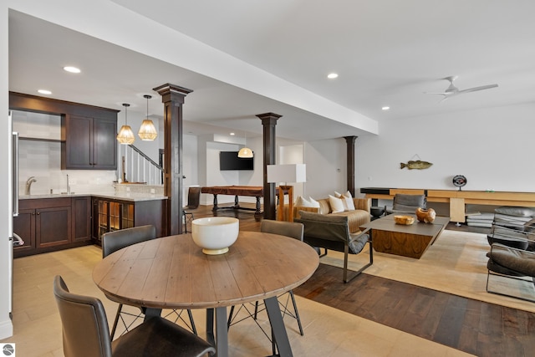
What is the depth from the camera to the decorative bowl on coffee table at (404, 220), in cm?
425.0
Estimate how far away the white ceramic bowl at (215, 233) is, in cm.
151.0
